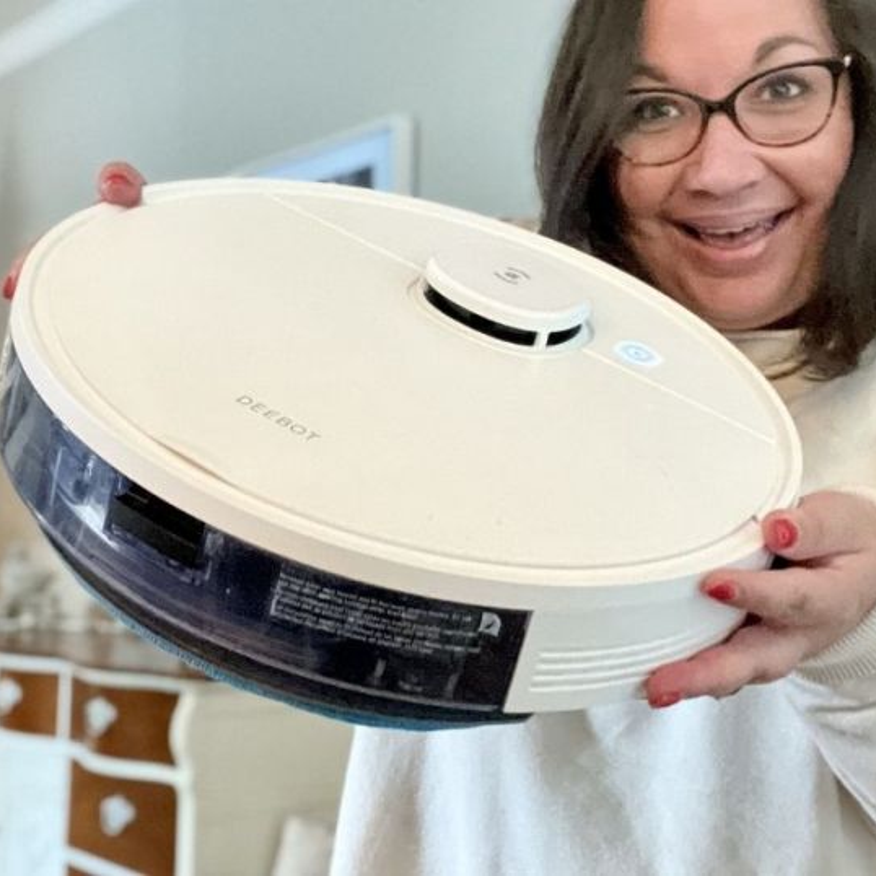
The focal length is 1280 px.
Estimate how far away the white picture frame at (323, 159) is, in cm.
249.6
